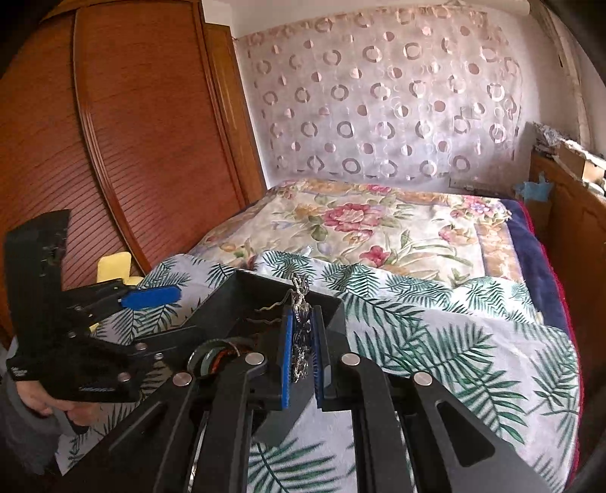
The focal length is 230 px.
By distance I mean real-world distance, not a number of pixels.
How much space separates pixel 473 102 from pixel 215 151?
5.902ft

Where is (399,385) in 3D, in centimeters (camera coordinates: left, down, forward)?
(-3.5, 4.6, 6.8)

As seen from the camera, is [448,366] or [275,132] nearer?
[448,366]

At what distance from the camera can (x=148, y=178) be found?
79.4cm

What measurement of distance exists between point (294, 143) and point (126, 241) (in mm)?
1680

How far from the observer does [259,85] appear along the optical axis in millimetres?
1705

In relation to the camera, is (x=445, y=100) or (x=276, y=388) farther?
(x=445, y=100)

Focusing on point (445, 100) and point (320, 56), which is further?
point (320, 56)

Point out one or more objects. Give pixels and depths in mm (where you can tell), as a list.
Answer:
- metal hair comb (299, 300)
- wooden wardrobe (114, 152): 615 mm

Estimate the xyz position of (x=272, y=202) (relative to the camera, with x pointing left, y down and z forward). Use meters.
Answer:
(0.152, -0.277, 1.191)

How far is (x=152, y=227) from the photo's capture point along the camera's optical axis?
0.854 meters

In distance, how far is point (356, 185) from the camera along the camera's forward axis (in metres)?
1.274

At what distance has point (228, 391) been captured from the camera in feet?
0.201

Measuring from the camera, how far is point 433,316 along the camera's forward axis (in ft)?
0.690

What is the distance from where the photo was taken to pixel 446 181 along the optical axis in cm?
156.4

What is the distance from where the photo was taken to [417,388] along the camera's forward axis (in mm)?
60

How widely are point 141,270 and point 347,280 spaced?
828mm

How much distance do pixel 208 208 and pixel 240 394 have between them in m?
1.204
